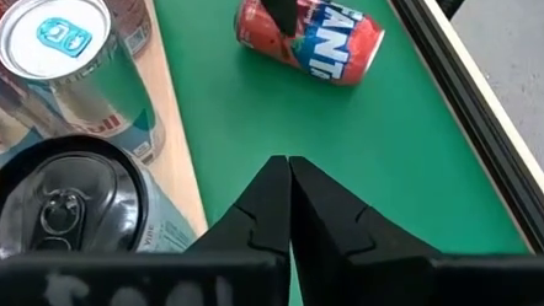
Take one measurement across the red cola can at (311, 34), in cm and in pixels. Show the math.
True size ≈ 12.3 cm
Edges: (239, 6), (374, 58)
Size in the image = √((374 − 239)² + (58 − 6)²) = 145 px
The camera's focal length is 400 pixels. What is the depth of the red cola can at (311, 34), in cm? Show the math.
Depth = focal length × true size / size in the image = 400 × 12.3 / 145 = 33.9 cm
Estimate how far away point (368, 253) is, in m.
0.059
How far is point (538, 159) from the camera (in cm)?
128.1
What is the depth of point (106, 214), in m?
0.122
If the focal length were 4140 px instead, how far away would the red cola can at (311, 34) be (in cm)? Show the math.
Depth = focal length × true size / size in the image = 4140 × 12.3 / 145 = 351.2 cm
